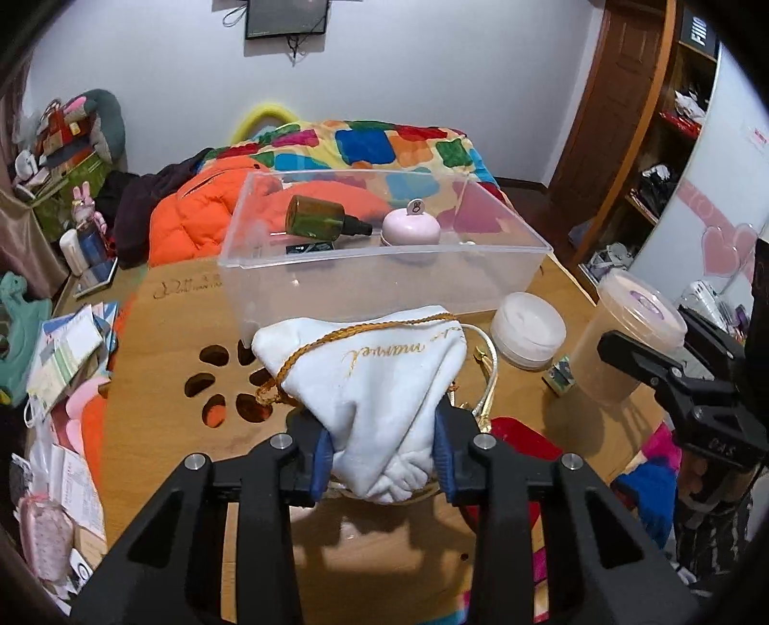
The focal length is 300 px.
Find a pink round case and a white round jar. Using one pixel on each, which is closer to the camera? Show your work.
Pink round case: pixel (410, 228), depth ≈ 27.9 cm
White round jar: pixel (528, 332), depth ≈ 21.3 cm
Depths: 21.3 < 27.9
Closer: white round jar
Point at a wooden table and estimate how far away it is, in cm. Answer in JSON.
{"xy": [159, 336], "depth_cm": 19.5}
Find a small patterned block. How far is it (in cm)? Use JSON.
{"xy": [559, 375], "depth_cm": 20.8}
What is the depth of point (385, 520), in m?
0.135
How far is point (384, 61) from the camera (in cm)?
118.8
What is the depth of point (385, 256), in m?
0.183
